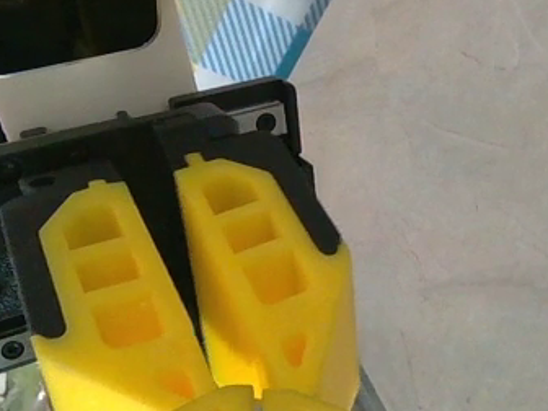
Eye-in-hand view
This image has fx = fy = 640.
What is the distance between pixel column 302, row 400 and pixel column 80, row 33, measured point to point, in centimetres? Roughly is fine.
Approx. 10 cm

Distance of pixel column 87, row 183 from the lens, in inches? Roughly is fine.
Approx. 5 in

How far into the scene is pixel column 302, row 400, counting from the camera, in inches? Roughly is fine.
Approx. 3 in

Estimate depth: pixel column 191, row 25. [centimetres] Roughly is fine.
Approx. 69 cm

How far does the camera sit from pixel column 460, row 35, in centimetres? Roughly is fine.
Approx. 46 cm

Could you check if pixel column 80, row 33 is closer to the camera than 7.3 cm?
No

